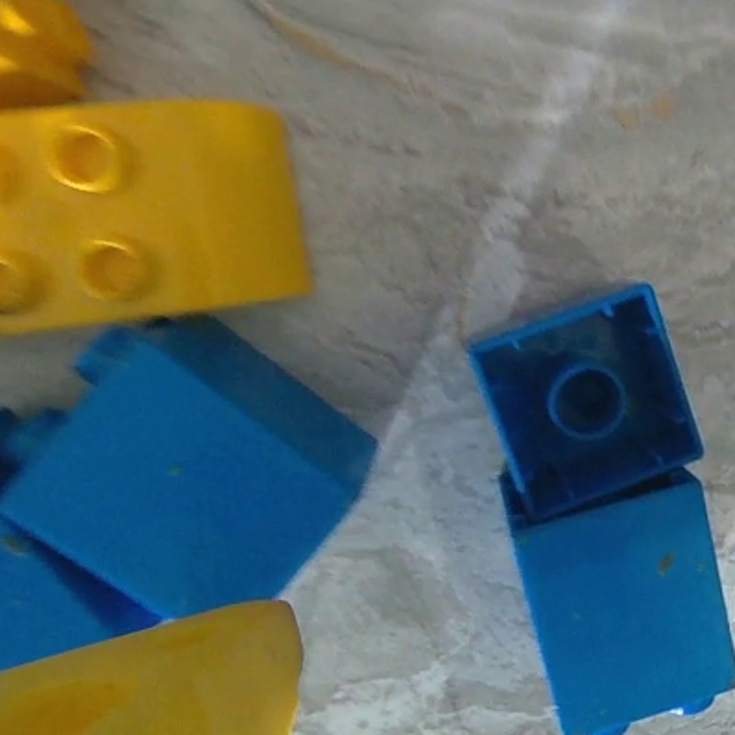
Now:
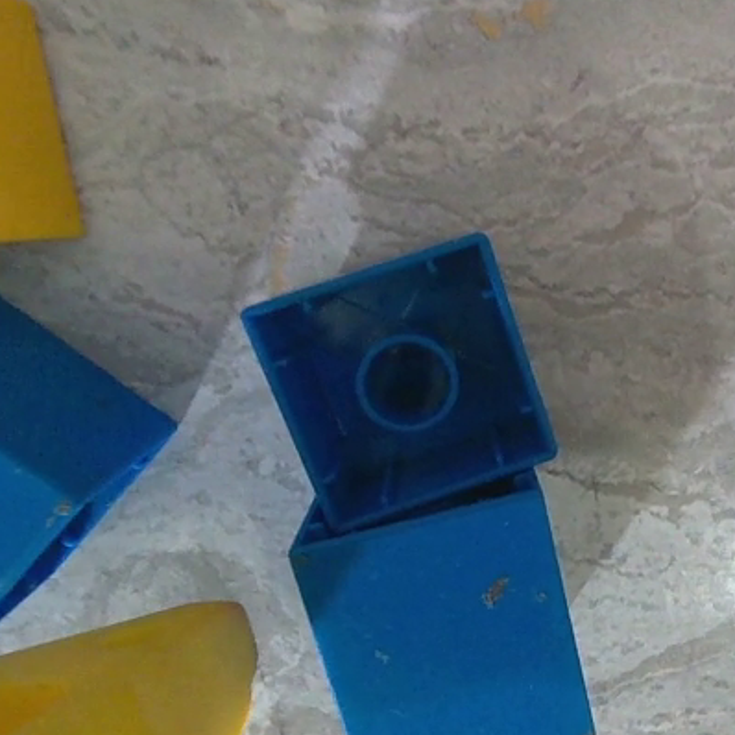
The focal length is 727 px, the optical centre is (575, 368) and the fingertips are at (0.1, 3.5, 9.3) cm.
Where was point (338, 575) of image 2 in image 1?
[543, 553]
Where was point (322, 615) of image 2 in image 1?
[532, 584]
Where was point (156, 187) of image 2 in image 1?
[368, 252]
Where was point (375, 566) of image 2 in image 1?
[572, 545]
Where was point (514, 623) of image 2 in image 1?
[679, 590]
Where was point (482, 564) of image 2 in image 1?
[655, 542]
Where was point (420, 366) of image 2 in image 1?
[595, 389]
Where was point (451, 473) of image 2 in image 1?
[622, 472]
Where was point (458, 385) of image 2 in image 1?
[626, 402]
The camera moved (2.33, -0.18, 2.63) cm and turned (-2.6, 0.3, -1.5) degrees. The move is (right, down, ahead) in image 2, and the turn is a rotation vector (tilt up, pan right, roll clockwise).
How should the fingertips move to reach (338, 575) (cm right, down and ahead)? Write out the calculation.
Same point in image 1: (543, 553)
Lens distortion: small
With the camera's turn undone = (543, 553) rotated by (2.6, -0.3, 1.5) degrees = (535, 517)
Disparity in x = 535 - 338 = 197 px
Pixels from centre = 535 - 575 = -40 px
Depth = (focal length * move right - pixels from centre * move ahead) / disparity = (727 * 2.33 - (-40) * 2.63) / 197 = (1693.91 - (-105.2)) / 197 = 1799.11 / 197 = 9.1 cm
Right of the camera = (x - centre x) * depth / focal length = (338 - 575) * 9.1 / 727 = -3.0 cm
Down from the camera = (y - centre y) * depth / focal length = (575 - 368) * 9.1 / 727 = 2.6 cm
Offset = (right, down, depth) - fingertips = (-3.0, 2.6, 9.1) - (0.1, 3.5, 9.3) = (-3.1, -0.9, -0.2) cm
If I closed now, would that point be between the fingertips? maybe
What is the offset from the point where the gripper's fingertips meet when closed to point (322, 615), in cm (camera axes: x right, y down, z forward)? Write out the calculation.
Same point in image 1: (532, 584)
Lens distortion: small
With the camera's turn undone = (532, 584) rotated by (2.6, -0.3, 1.5) degrees = (524, 547)
Disparity in x = 524 - 322 = 202 px
Pixels from centre = 524 - 575 = -51 px
Depth = (focal length * move right - pixels from centre * move ahead) / disparity = (727 * 2.33 - (-51) * 2.63) / 202 = (1693.91 - (-134.13)) / 202 = 1828.04 / 202 = 9.0 cm
Right of the camera = (x - centre x) * depth / focal length = (322 - 575) * 9.0 / 727 = -3.1 cm
Down from the camera = (y - centre y) * depth / focal length = (615 - 368) * 9.0 / 727 = 3.1 cm
Offset = (right, down, depth) - fingertips = (-3.1, 3.1, 9.0) - (0.1, 3.5, 9.3) = (-3.2, -0.4, -0.3) cm
If I closed now, would that point be between the fingertips? maybe
